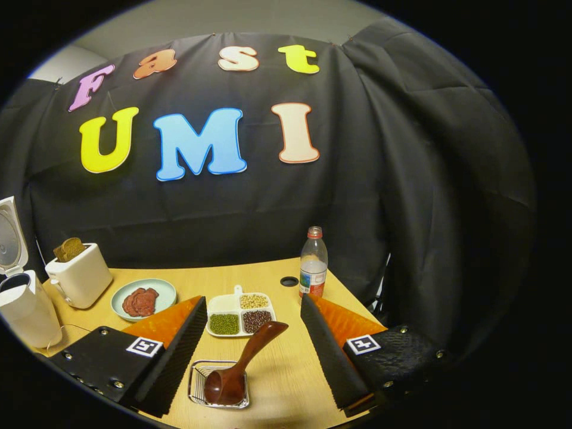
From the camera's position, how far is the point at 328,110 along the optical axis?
71.1 centimetres

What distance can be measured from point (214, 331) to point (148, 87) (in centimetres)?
104.6

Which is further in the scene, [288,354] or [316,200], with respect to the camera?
[316,200]

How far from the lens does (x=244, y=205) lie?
27.62 inches

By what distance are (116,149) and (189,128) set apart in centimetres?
33.4

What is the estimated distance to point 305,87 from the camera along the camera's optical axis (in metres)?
0.68

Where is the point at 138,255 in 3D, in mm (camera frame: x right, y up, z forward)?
(-620, -201, 615)

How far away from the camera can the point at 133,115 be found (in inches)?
19.39

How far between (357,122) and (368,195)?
367 mm

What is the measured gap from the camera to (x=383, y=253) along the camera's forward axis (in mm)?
704

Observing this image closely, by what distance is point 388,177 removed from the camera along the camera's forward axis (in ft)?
2.18

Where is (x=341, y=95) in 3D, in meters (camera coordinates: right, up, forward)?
(0.295, 0.630, 0.708)

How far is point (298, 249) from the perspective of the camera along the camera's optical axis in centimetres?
78.4

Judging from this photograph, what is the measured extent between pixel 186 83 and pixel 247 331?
1006mm

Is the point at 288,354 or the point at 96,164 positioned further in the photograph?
the point at 96,164

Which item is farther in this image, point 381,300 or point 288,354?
point 381,300

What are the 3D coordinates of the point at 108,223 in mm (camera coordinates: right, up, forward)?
(-747, -39, 544)

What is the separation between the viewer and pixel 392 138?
2.050 ft

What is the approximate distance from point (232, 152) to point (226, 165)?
60mm

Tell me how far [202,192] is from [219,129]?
284 millimetres

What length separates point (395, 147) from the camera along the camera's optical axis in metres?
0.62
